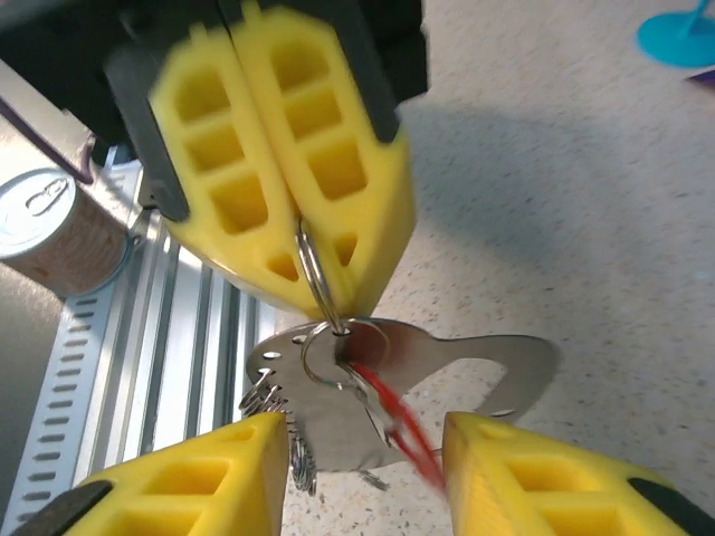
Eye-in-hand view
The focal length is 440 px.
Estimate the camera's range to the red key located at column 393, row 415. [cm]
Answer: 9.5
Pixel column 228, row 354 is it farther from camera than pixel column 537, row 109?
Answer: No
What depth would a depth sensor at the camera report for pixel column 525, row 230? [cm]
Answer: 31.1
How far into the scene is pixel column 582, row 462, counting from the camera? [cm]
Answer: 6.7
